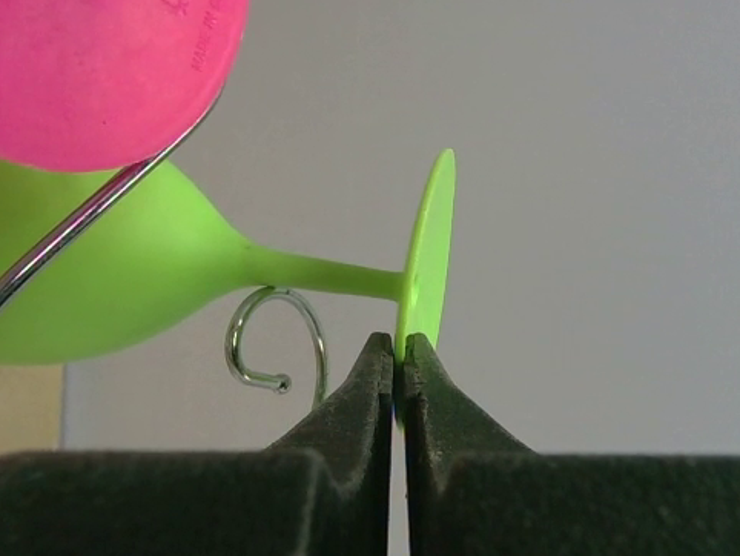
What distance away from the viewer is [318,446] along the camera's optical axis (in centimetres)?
8.2

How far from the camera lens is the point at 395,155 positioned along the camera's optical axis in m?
0.45

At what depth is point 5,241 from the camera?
0.490ft

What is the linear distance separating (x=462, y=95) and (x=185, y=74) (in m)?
0.34

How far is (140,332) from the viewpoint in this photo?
168mm

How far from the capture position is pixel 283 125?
472mm

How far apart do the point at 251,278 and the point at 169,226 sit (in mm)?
25

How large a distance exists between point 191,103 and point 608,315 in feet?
1.17

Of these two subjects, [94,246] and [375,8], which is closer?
[94,246]

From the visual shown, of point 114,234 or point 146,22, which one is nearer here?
point 146,22

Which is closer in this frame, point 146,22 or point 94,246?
point 146,22

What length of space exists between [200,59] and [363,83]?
0.35 metres

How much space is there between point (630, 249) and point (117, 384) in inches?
17.09

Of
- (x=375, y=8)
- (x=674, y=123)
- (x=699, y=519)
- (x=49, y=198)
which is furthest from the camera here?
(x=375, y=8)

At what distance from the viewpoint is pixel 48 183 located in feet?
0.49

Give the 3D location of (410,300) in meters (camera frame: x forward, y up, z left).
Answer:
(0.144, -0.005, -0.010)

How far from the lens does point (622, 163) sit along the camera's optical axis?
1.300ft

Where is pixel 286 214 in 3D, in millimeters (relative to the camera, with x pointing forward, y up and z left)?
(476, 50, 65)

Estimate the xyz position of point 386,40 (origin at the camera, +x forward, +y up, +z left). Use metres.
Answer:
(0.442, 0.174, -0.012)

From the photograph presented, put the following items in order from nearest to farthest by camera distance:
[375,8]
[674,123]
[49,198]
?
[49,198] < [674,123] < [375,8]

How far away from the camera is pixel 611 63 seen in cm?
39.4

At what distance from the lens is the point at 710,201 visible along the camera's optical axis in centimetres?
38.1

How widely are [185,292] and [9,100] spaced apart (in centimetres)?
8.4
